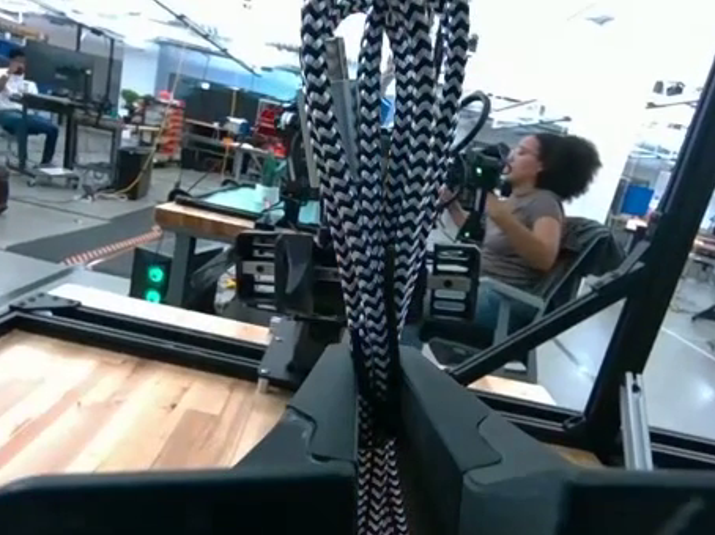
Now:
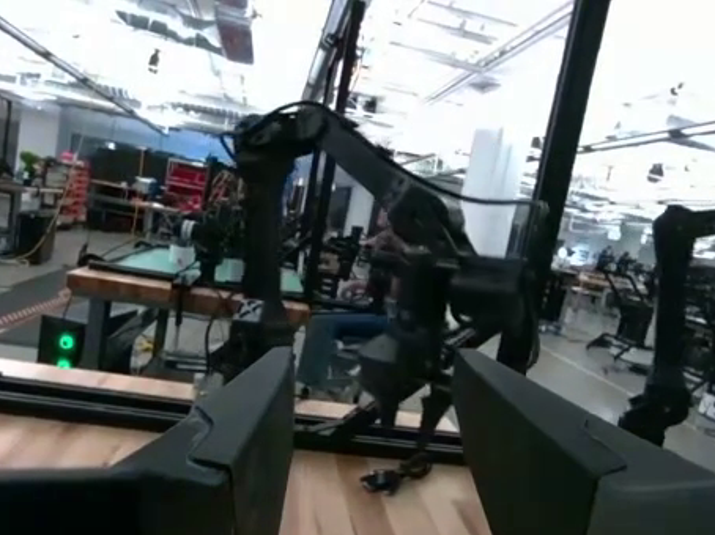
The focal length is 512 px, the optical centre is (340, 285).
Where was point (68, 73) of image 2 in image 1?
[167, 10]
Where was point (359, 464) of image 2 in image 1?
hidden
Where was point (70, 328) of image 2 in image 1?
[159, 261]
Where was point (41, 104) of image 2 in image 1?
[142, 43]
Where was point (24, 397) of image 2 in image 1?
[99, 328]
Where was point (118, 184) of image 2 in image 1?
[211, 124]
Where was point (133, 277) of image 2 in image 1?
[217, 214]
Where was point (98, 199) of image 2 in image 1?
[192, 138]
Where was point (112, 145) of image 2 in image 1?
[206, 85]
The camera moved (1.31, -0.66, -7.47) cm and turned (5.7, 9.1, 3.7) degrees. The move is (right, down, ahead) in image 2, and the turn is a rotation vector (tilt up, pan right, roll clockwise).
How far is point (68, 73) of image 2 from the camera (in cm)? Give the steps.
Match in image 1: (167, 10)
Lens distortion: small
Corrected for the turn = (167, 10) rotated by (-5.7, -9.1, -3.7) degrees = (65, 70)
Disparity in x = 65 − 68 = -3 px, too small to triangulate
Depth ≈ 505.0 cm
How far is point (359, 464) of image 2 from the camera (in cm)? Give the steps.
Match in image 1: hidden, so can't triangulate
Depth ≈ 65.7 cm
